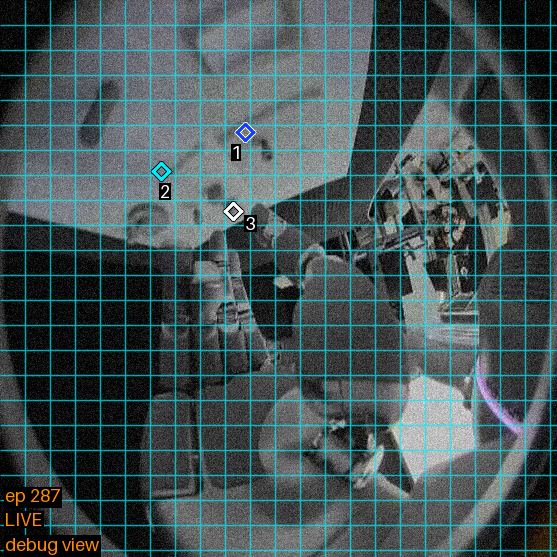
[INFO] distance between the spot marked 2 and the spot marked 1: 4 inches
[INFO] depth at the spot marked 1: 5 inches
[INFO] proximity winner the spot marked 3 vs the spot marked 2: the spot marked 2
